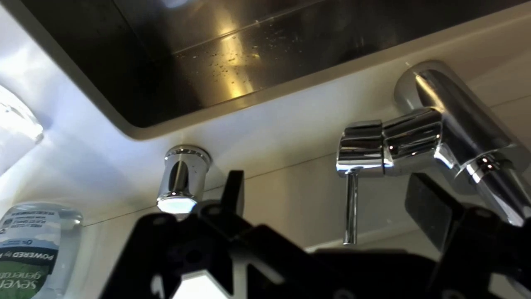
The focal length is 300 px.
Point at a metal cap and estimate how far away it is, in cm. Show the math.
Location: (183, 176)
Edges: (163, 174), (204, 185)
Size in pixels = sqrt((204 - 163)**2 + (185 - 174)**2) = 42 px
True size ~ 4.0 cm
Distance from the camera = focal length * true size / size in pixels = 300 * 4.0 / 42 = 28.6 cm
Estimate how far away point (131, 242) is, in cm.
9.6
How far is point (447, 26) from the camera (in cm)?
27.0
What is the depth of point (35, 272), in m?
0.293
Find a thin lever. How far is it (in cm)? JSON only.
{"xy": [351, 211], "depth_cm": 23.3}
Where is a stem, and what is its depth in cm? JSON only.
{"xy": [464, 108], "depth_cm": 23.2}
